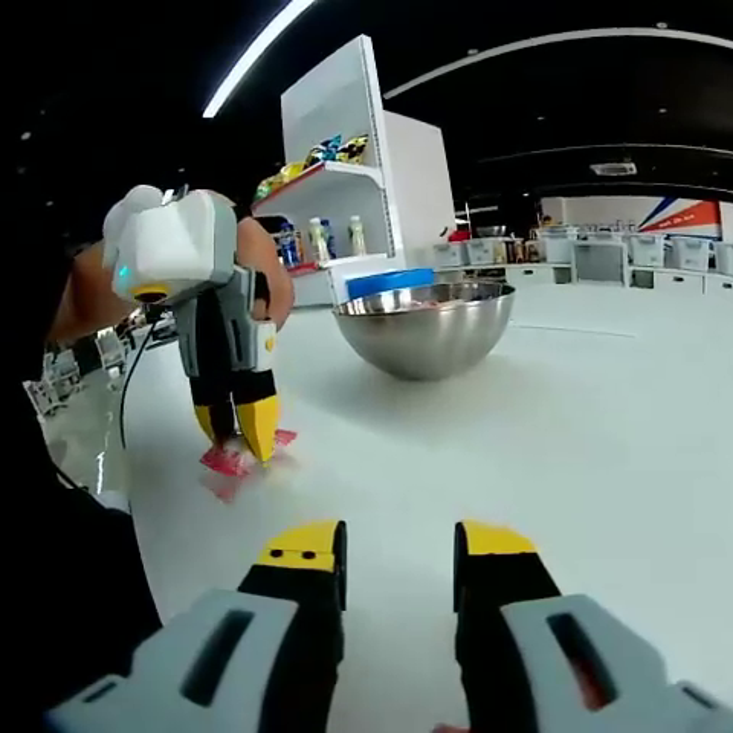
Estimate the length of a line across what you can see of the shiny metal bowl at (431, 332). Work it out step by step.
True size ~ 15.2 cm
Opposite edges: (349, 343), (505, 322)
Apparent size = sqrt((505 - 349)**2 + (343 - 322)**2) = 157 px
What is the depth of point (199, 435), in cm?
29.3
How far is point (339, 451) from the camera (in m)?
0.24
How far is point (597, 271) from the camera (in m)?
1.91
